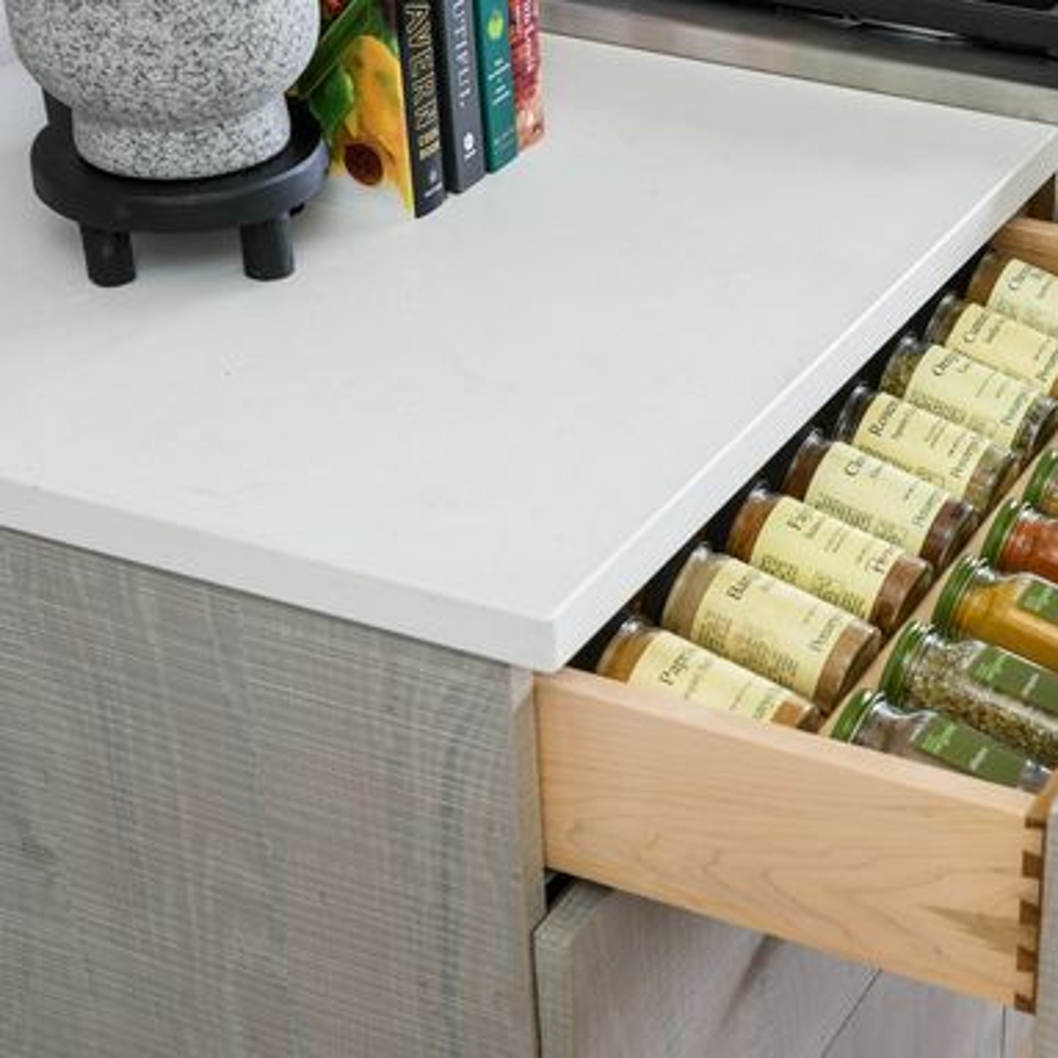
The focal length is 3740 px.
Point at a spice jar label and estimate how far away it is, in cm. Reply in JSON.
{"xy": [769, 625], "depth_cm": 174.5}
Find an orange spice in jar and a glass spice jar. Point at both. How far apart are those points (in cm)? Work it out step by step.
Orange spice in jar: at (697, 675), depth ≈ 170.3 cm
Glass spice jar: at (935, 741), depth ≈ 169.2 cm
Offset in the image plane ≈ 11.2 cm
Depth offset = 170.3 - 169.2 = 1.1 cm
Straight-line distance = √(offset in the image plane² + depth offset²) = √(11.2² + 1.1²) = 11.3 cm
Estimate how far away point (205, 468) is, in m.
1.704
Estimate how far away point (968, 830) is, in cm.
158.9
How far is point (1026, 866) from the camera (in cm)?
158.2
